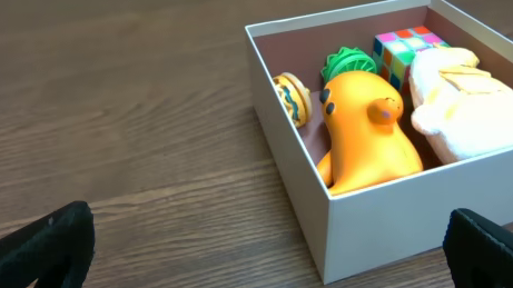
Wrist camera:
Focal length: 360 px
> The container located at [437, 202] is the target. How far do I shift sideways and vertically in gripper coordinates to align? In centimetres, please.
In the gripper frame, pointing the fingers straight at the container located at [437, 202] calls for a shift of 9.5 cm right and 7.4 cm down.
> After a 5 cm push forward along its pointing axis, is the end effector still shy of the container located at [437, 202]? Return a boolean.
true
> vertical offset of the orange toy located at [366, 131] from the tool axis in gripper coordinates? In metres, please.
The TCP, moving up or down in gripper coordinates to center on the orange toy located at [366, 131], needs to go 0.062 m down.
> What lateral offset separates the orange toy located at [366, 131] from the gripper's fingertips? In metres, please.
Roughly 0.066 m right for the orange toy located at [366, 131].
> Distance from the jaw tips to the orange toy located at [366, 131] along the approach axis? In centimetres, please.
Something like 14.1 cm.
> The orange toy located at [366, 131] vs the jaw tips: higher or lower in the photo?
The orange toy located at [366, 131] is higher in the photo.
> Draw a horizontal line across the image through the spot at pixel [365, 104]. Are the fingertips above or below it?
The fingertips appear below the spot at pixel [365, 104] in the image.
